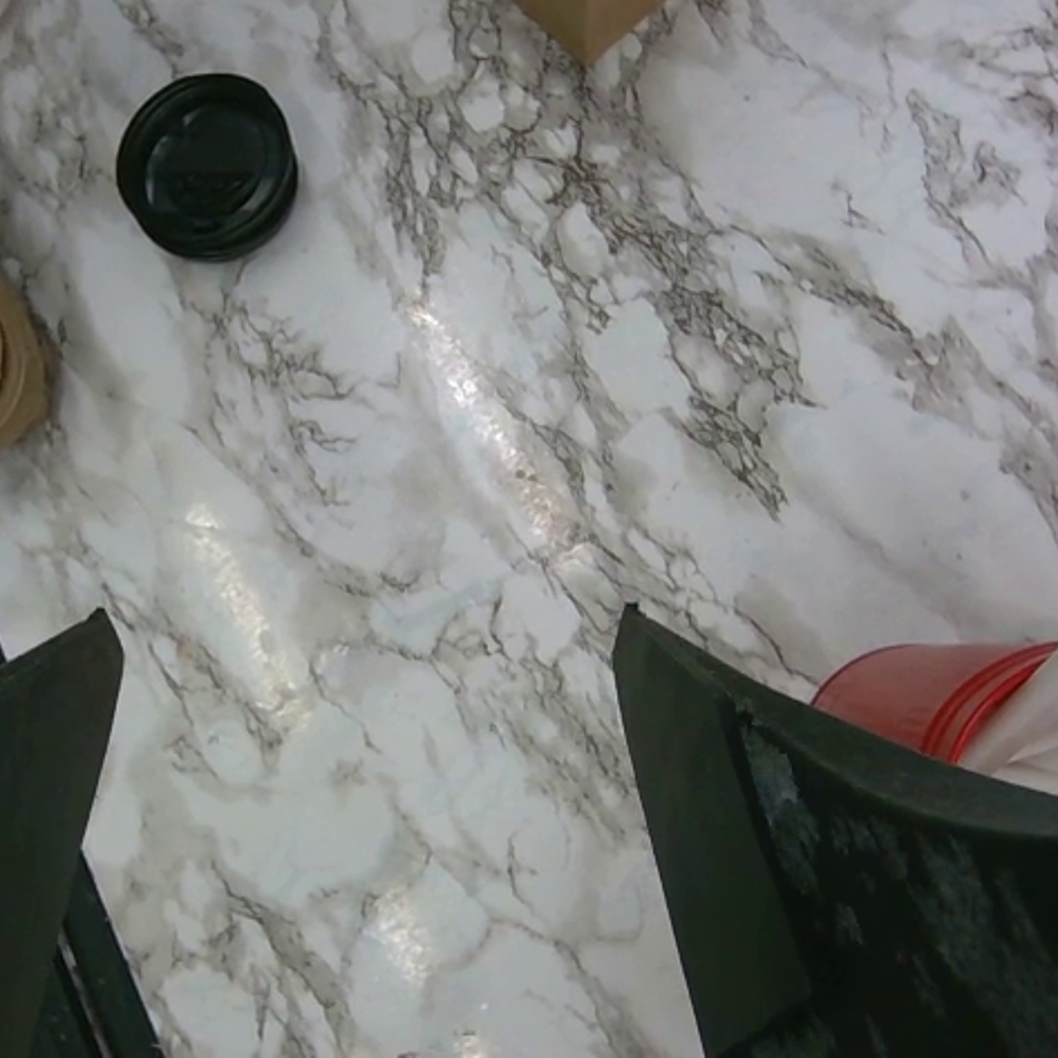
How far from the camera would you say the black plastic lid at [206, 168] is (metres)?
Roughly 0.454 m
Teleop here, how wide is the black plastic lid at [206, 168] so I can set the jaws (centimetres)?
Roughly 9.1 cm
